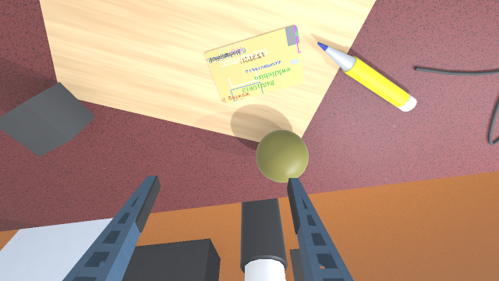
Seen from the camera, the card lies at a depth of 8.3 in.
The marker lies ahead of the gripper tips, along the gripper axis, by 4.5 in.
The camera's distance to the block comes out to 7.7 in.
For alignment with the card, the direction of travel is right.
